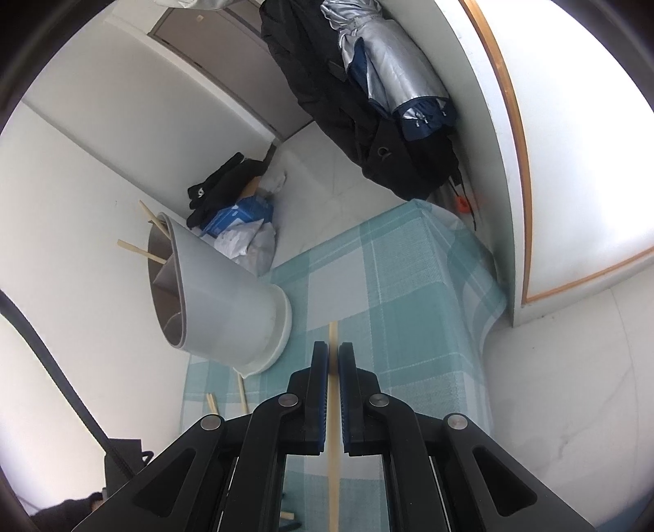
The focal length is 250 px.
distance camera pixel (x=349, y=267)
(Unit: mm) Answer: 253 mm
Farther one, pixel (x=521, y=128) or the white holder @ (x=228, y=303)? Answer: the white holder @ (x=228, y=303)
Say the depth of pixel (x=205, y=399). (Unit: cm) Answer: 31.4 cm
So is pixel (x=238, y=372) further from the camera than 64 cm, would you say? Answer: no
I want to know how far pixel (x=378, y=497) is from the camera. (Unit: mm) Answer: 129 mm
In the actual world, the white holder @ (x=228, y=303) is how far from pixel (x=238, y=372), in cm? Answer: 9.7 cm
